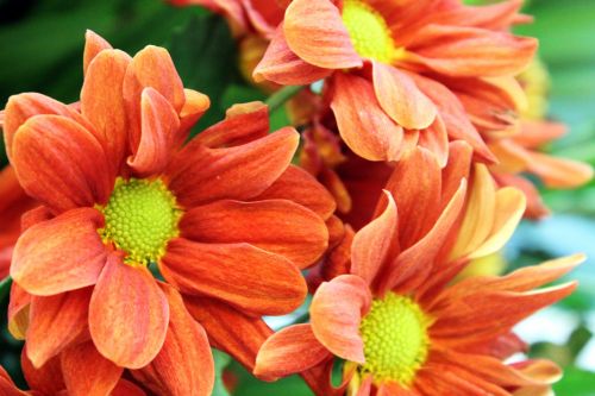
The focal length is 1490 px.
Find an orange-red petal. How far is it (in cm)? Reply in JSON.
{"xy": [236, 276], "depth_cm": 23.7}
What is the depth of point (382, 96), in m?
0.248
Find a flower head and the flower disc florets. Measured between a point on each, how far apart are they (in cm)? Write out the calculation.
Flower head: at (419, 296), depth ~ 27.1 cm
Flower disc florets: at (394, 339), depth ~ 26.4 cm
Offset in the image plane ~ 0.9 cm
Depth offset = 27.1 - 26.4 = 0.7 cm
Straight-line distance = sqrt(offset in the image plane**2 + depth offset**2) = sqrt(0.9**2 + 0.7**2) = 1.1 cm
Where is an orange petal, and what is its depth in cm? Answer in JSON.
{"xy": [260, 227], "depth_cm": 24.1}
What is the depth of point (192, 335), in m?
0.231
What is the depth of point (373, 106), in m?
0.249
